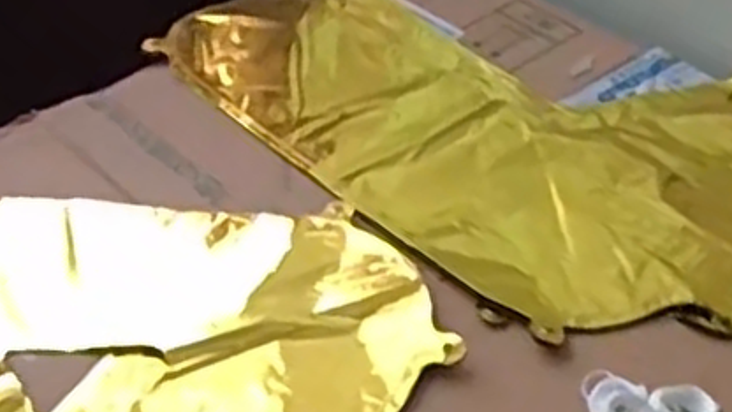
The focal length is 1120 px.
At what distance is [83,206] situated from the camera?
599mm

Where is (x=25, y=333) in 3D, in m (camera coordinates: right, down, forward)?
(-0.167, 0.063, 0.544)

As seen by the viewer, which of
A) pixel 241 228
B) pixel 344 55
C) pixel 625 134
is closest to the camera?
pixel 241 228

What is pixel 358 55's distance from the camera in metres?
0.721

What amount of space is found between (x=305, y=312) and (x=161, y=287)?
77mm

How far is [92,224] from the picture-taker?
58.7cm

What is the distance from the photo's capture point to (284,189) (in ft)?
2.071

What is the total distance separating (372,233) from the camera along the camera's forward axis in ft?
1.919

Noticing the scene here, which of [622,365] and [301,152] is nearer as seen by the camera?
[622,365]

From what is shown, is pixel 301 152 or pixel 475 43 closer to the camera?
pixel 301 152

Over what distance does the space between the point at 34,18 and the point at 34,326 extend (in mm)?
670

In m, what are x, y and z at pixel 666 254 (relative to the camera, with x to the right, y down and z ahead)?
(0.148, 0.024, 0.567)

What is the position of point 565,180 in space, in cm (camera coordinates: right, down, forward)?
(10.8, -1.4, 61.3)

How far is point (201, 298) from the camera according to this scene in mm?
557

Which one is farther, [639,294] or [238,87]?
[238,87]

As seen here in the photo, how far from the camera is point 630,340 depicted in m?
0.535

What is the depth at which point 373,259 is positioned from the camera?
1.841 ft

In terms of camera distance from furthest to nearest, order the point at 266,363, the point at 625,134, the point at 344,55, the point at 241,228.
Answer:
the point at 344,55 → the point at 625,134 → the point at 241,228 → the point at 266,363

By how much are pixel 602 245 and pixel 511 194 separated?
0.062 meters

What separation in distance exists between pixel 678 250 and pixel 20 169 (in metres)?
0.369

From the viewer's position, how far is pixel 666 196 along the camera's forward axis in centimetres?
60.4

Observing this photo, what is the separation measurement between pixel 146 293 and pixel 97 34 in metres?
0.711

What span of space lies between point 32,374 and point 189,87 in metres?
0.231
